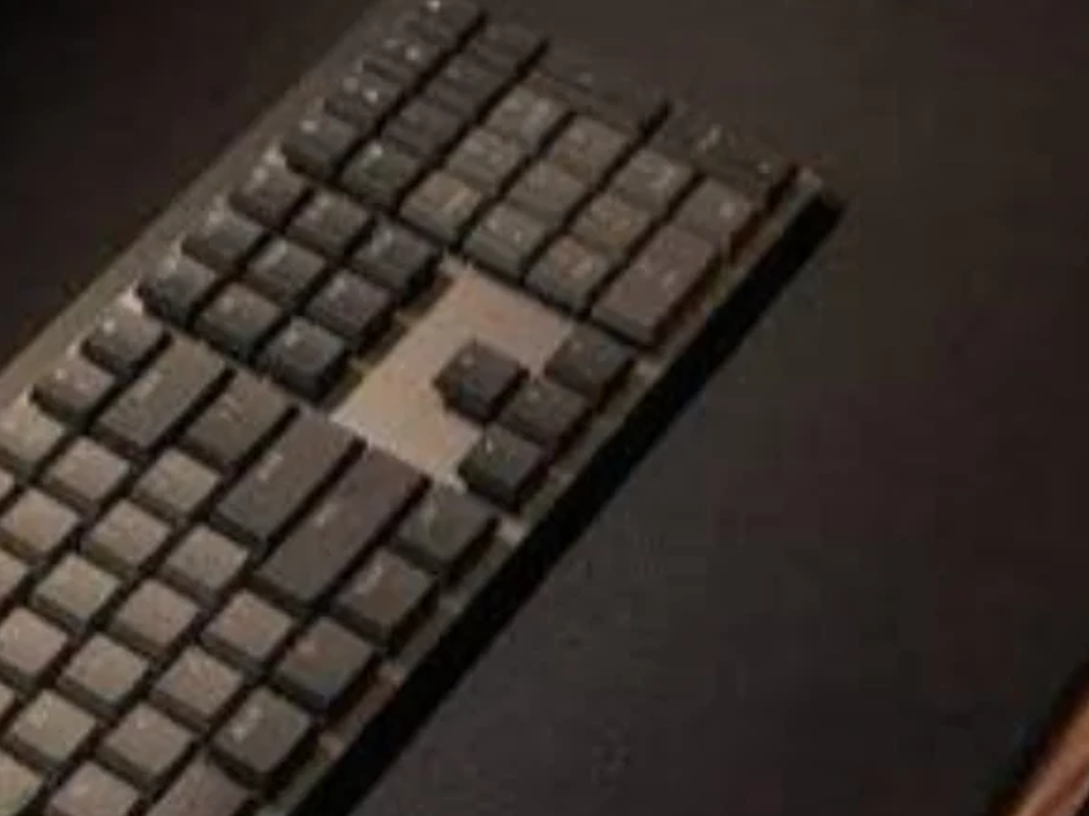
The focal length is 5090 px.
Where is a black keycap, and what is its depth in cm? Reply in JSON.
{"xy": [339, 529], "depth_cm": 124.7}
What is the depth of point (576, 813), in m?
1.229
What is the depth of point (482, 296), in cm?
130.3
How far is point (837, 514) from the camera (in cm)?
128.2
